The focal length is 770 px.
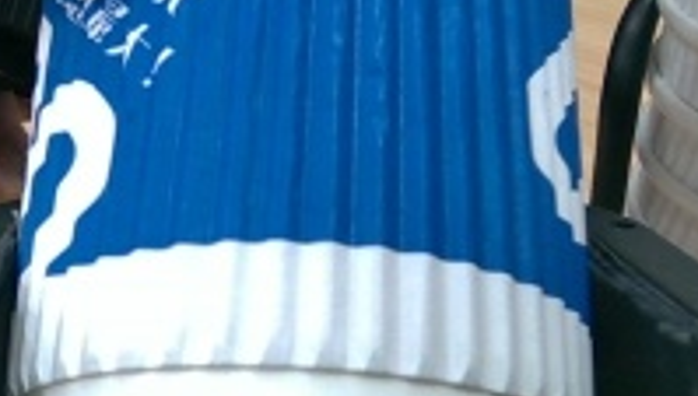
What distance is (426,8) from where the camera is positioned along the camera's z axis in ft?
0.227

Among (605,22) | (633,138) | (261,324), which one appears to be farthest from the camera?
(605,22)

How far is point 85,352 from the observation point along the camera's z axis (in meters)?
0.061

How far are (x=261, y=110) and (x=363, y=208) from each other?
0.012 meters

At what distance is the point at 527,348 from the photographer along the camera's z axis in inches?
2.65

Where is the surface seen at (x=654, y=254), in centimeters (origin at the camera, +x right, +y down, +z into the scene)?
(3.3, 0.6, 8.9)

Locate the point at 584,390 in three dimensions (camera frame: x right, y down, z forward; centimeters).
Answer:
(2.1, 1.7, 7.3)

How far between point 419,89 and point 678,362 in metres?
0.036

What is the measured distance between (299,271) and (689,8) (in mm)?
113

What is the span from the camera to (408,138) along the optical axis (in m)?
0.066

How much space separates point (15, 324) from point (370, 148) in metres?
0.038

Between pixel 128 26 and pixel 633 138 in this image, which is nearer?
pixel 128 26

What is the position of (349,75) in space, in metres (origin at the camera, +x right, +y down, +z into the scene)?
(0.000, -0.010, 0.066)

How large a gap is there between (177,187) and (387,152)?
18 mm

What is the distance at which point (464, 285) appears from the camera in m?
0.064

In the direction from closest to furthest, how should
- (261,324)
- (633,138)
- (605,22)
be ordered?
(261,324) < (633,138) < (605,22)

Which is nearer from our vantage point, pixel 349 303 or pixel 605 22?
pixel 349 303

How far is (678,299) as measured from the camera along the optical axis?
0.264ft

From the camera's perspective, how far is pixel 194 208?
6.2cm

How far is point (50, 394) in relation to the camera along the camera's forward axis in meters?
0.063

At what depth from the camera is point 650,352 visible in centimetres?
7.9

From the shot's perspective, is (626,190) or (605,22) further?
(605,22)
